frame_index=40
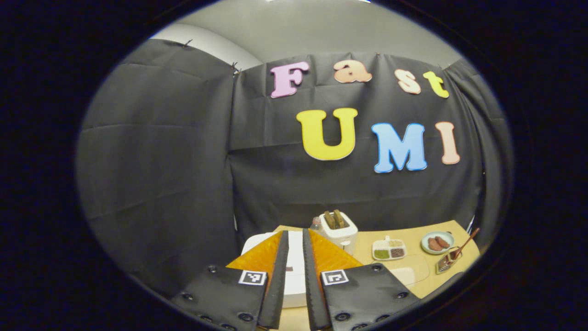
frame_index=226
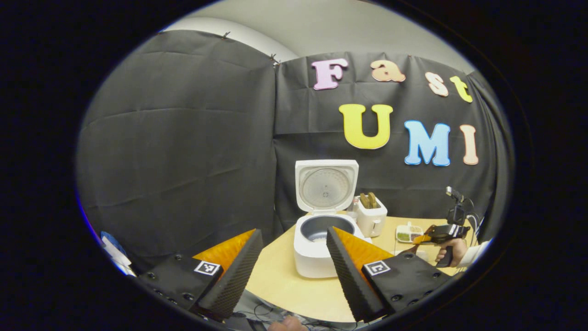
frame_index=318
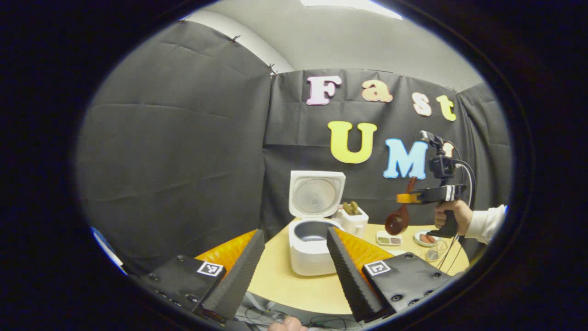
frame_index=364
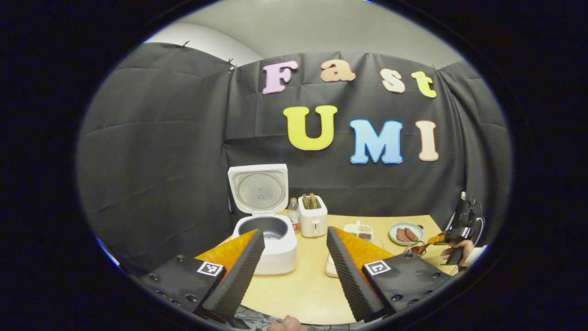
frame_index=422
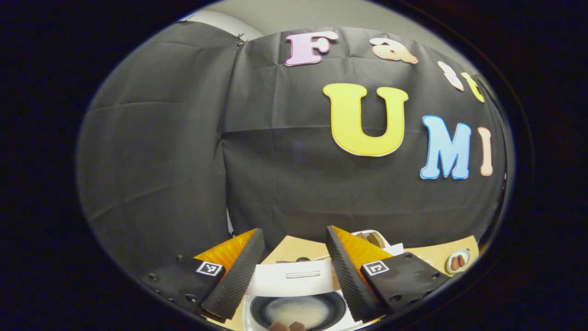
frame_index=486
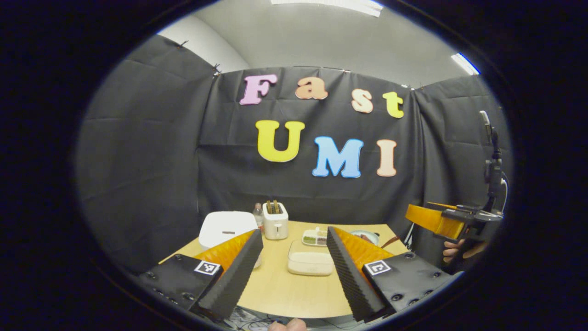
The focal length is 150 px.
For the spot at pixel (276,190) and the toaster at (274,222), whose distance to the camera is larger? spot at pixel (276,190)
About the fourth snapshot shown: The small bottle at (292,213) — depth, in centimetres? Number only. 72.7
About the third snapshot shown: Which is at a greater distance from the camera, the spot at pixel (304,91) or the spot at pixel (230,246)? spot at pixel (304,91)
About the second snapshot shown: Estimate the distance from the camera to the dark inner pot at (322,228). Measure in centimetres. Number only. 62.0
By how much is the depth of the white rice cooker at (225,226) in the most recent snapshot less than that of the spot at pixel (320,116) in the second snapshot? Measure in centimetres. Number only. 45.3
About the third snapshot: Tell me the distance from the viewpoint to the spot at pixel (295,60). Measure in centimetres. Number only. 241.4
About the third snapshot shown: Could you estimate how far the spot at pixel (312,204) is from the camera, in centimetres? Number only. 70.5
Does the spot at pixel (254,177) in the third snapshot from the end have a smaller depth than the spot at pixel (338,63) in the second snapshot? yes
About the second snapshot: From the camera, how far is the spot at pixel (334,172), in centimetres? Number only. 56.9
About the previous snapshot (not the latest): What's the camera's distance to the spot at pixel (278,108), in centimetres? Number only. 61.4
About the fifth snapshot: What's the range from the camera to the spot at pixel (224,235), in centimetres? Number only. 69.8
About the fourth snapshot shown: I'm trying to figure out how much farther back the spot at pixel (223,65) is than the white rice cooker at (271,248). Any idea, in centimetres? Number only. 55.3
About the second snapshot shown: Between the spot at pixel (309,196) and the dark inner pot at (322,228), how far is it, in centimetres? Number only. 19.0
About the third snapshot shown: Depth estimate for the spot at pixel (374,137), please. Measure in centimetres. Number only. 95.3
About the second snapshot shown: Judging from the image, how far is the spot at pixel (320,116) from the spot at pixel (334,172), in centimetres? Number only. 61.8
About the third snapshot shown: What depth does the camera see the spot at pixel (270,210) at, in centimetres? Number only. 123.3
